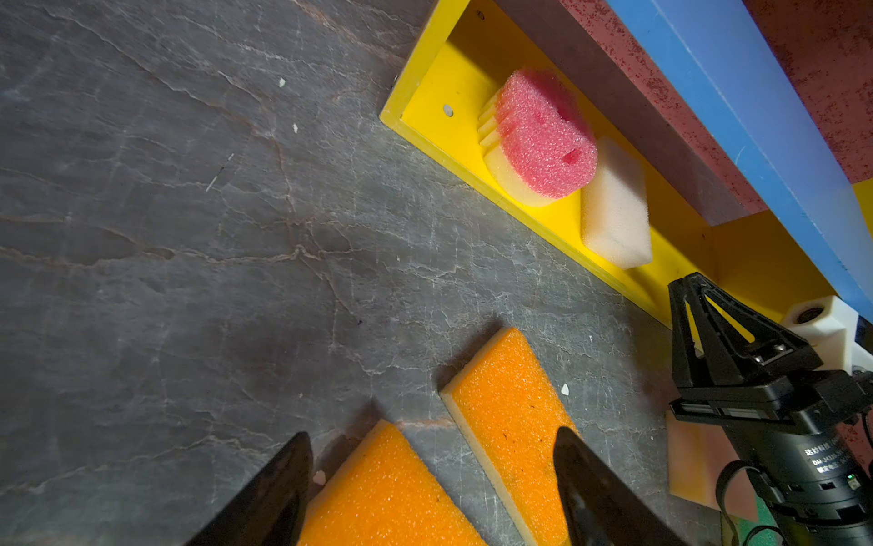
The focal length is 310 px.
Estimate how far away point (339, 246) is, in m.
0.18
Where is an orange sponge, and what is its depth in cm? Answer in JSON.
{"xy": [504, 406], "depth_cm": 19.3}
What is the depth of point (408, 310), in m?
0.20
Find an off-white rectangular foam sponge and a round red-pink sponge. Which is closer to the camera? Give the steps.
Off-white rectangular foam sponge: at (616, 235), depth ≈ 27.2 cm
Round red-pink sponge: at (547, 139), depth ≈ 23.1 cm
Comparison: 23.1 < 27.2
Answer: round red-pink sponge
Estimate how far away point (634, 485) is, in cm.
26.5
